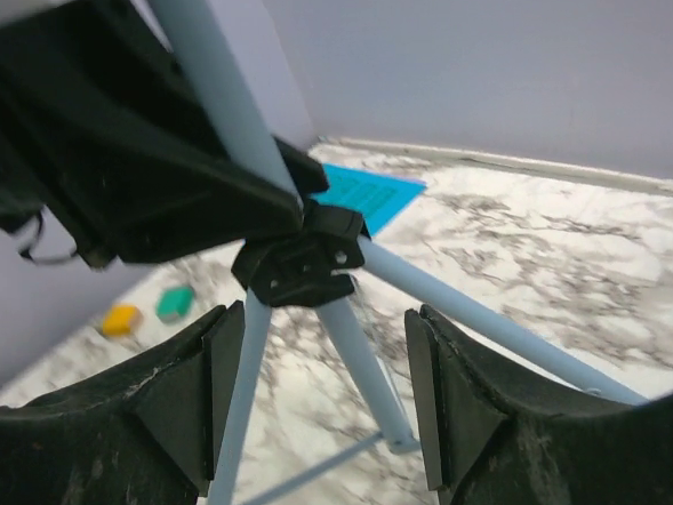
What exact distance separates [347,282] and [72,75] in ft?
0.420

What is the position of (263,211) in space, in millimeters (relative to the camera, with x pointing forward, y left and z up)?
(177, 29, 16)

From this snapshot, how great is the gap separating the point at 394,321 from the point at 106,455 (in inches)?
16.26

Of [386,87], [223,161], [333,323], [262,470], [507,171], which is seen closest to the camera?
[223,161]

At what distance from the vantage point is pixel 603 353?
365 millimetres

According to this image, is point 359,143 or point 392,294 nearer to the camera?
point 392,294

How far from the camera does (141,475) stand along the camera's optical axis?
0.082m

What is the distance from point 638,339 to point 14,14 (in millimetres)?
450

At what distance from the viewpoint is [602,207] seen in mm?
492

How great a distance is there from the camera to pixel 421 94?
0.673 m

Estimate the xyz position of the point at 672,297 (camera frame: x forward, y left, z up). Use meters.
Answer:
(0.382, -0.294, -0.039)

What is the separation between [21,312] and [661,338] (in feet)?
2.567

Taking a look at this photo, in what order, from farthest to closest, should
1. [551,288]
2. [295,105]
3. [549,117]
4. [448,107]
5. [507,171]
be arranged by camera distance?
[295,105] → [448,107] → [507,171] → [549,117] → [551,288]

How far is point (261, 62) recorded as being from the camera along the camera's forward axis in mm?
807

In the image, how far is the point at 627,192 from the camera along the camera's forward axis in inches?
19.51

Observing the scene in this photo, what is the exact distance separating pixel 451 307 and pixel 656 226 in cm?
36.5

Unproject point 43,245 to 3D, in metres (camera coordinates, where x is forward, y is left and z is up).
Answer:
(0.646, 0.422, 0.011)

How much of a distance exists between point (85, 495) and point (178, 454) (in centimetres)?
3.4

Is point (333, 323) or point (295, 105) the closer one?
point (333, 323)

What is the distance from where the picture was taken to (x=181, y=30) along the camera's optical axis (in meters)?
0.147

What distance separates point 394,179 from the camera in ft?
2.235

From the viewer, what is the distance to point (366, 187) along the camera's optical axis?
69.1 centimetres

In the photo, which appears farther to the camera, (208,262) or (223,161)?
(208,262)
